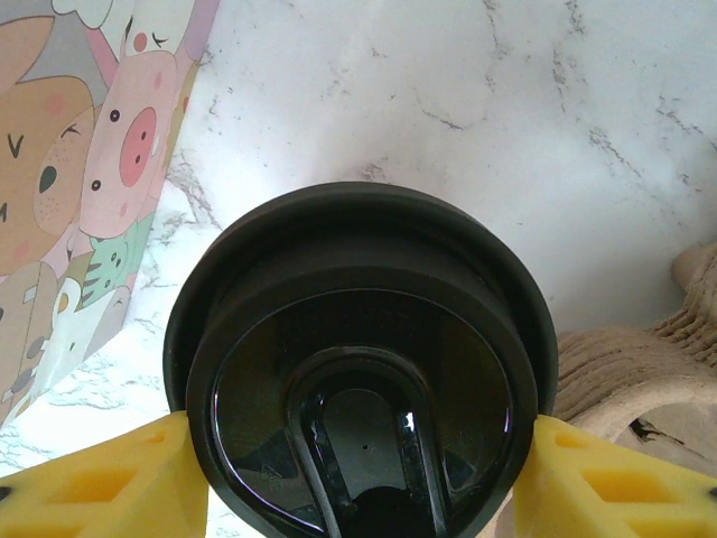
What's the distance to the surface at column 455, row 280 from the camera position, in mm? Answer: It's about 81 millimeters away.
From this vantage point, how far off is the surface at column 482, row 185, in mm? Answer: It's about 193 millimeters away.
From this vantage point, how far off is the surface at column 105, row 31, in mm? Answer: It's roughly 114 millimeters from the lens.
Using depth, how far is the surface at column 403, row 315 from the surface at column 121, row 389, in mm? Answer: About 202 millimeters.
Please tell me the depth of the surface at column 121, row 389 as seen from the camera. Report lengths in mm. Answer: It's 227 millimeters away.
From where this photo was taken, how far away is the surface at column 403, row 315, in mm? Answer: About 83 millimeters.
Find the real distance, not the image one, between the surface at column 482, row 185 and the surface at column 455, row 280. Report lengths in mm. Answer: Somewhere around 124 millimeters.
